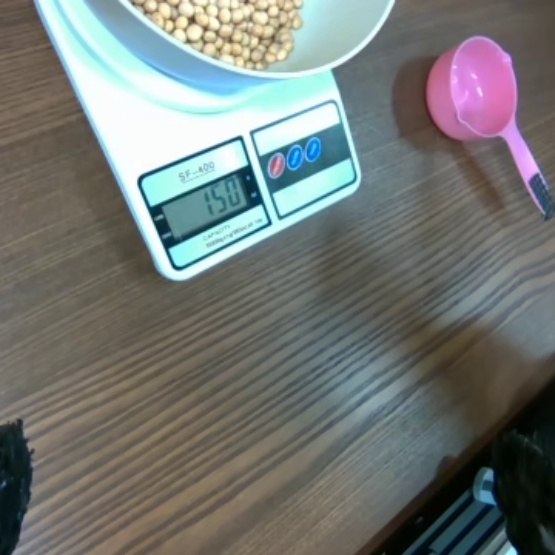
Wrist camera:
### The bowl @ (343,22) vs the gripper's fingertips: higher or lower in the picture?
higher

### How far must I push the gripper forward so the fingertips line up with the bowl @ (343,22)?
20.7 cm

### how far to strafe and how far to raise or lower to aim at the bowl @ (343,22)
right 3.4 cm, up 7.8 cm

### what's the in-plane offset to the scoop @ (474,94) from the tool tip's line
right 15.7 cm, up 3.0 cm

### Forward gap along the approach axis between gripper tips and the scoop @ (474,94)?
34.6 cm

